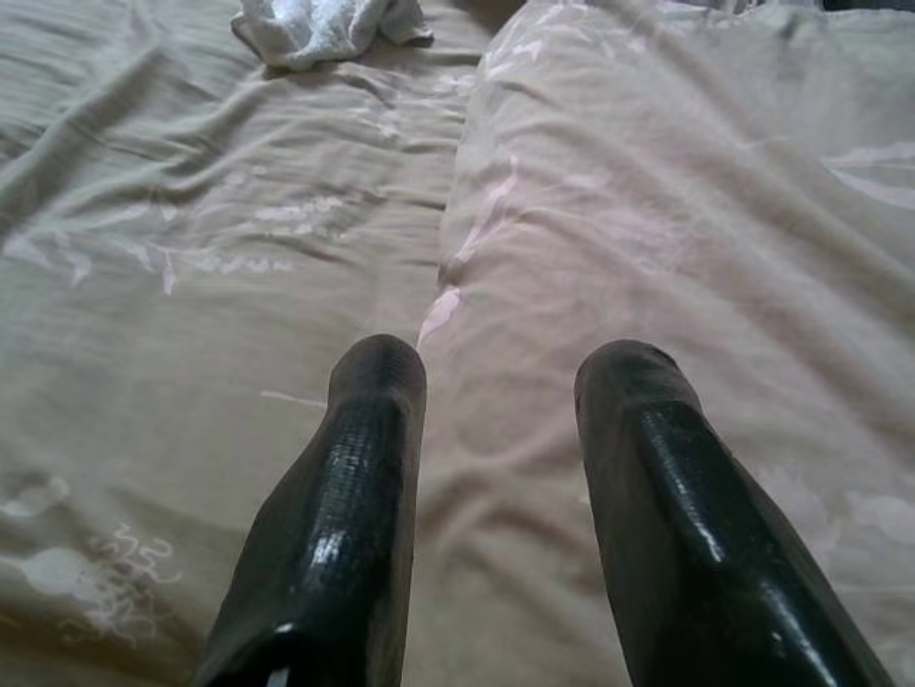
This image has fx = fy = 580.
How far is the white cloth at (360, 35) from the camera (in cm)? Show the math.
Physical size ≈ 18.9 cm
Edge pixels: (236, 35), (431, 35)
Size in the image = 431 - 236 = 195 px
Depth = focal length × physical size / size in the image = 580 × 18.9 / 195 = 56.2 cm
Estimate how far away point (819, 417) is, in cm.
22.3
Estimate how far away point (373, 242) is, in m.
0.427
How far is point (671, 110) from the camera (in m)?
0.353
